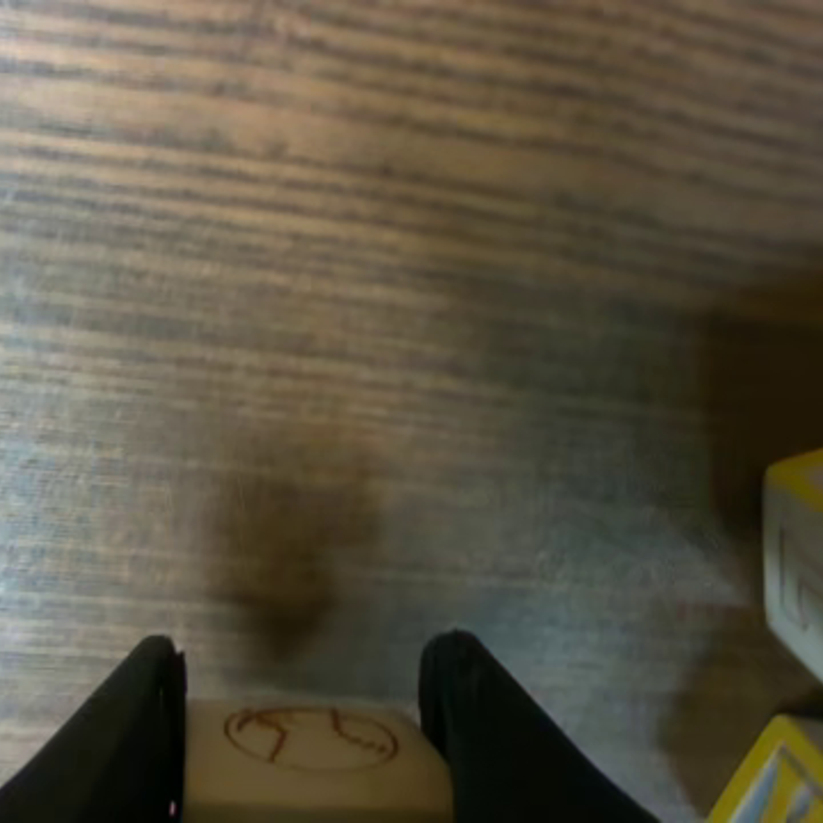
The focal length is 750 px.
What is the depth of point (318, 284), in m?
0.093
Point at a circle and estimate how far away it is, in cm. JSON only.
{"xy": [302, 739], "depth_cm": 8.1}
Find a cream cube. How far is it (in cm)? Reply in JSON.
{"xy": [821, 776], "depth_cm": 11.9}
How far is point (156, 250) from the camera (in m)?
0.090
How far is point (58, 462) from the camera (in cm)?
9.9
